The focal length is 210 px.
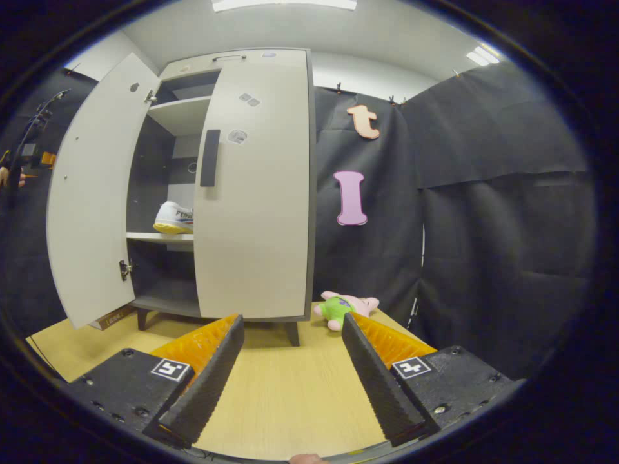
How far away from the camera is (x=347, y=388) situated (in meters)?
0.314

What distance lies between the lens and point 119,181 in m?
0.349

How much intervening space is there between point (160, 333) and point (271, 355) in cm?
33.7

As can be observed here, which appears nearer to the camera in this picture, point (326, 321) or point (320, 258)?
point (326, 321)

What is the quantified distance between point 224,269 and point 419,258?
1.065 meters

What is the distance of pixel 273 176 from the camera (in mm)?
444

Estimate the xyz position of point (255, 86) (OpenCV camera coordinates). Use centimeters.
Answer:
(-13.2, -45.2, 41.5)

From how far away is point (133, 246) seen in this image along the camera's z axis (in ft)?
1.428

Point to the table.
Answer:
[285,399]

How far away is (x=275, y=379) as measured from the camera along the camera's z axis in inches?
13.33

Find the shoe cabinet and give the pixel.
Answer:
(234,61)

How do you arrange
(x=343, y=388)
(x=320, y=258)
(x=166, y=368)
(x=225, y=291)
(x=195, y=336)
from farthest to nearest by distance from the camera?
(x=320, y=258) > (x=225, y=291) > (x=343, y=388) > (x=195, y=336) > (x=166, y=368)

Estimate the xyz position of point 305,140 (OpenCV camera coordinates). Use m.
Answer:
(-0.004, -0.247, 0.453)

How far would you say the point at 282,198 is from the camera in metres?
0.453

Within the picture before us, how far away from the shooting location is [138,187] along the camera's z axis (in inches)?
17.89

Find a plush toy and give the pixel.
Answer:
(347, 308)

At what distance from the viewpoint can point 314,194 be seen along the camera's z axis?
0.471 meters

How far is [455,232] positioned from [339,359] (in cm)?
85.1

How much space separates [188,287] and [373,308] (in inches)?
26.64
